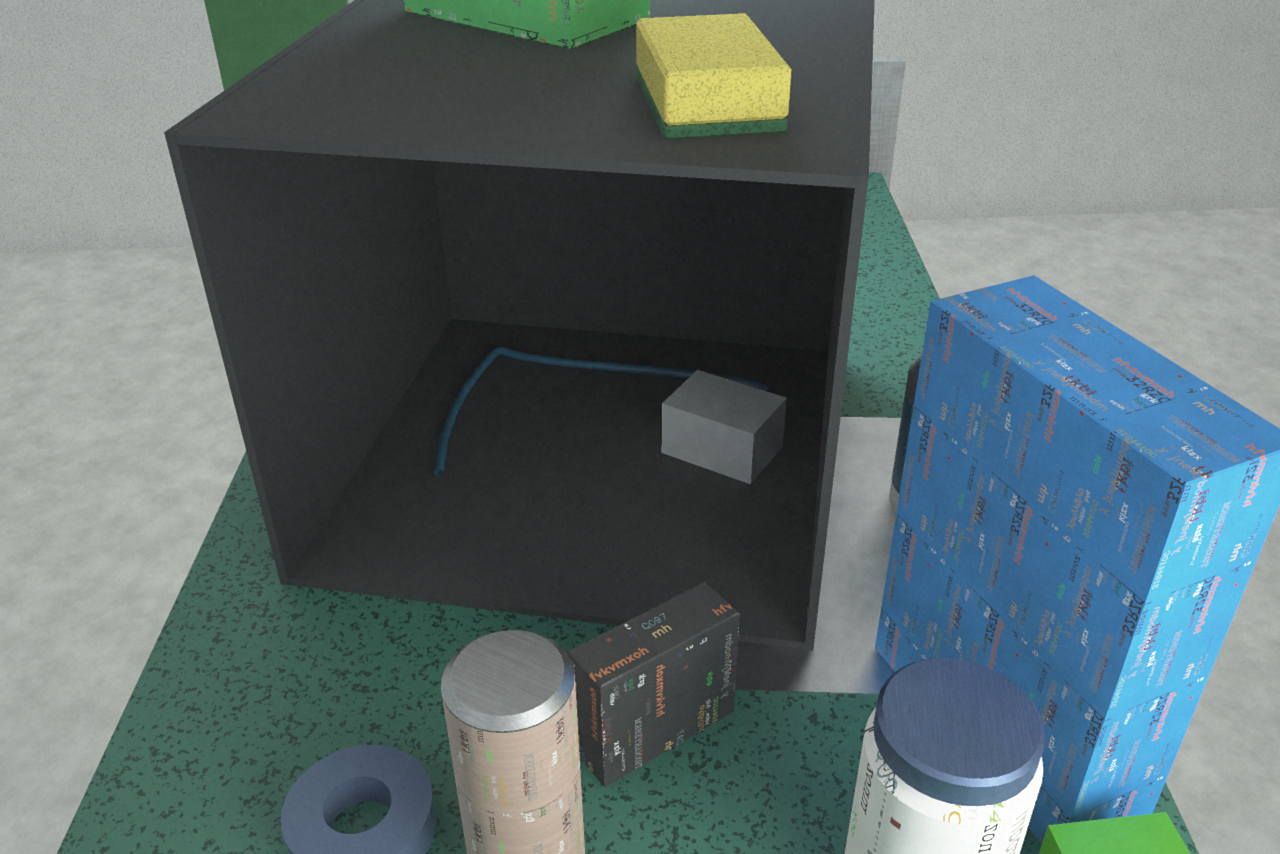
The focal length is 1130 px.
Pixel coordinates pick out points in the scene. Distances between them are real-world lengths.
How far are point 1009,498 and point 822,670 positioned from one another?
0.178 metres

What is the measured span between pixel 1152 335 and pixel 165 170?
98.40 inches

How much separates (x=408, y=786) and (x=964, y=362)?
32.7cm

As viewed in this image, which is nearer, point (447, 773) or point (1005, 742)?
point (1005, 742)

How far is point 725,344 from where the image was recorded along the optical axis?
0.898 m

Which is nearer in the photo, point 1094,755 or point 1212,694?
point 1094,755

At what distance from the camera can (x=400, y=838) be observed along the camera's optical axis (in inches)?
20.34

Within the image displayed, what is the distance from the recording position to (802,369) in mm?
867

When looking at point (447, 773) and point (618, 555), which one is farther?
point (618, 555)

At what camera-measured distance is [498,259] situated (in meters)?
0.894

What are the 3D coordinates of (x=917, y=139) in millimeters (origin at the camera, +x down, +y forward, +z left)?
(-774, 3033, -747)

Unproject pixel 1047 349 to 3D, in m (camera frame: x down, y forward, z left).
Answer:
(-0.032, 0.472, -0.171)

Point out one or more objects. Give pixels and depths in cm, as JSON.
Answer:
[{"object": "jar", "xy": [947, 763], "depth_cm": 40.3}, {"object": "block", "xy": [723, 426], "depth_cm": 73.7}]

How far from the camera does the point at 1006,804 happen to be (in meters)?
0.408

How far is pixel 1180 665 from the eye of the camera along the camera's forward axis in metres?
0.471

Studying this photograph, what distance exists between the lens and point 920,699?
0.427 m

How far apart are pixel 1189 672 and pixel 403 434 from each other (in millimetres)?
524

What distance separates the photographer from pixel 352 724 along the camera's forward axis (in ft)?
1.952
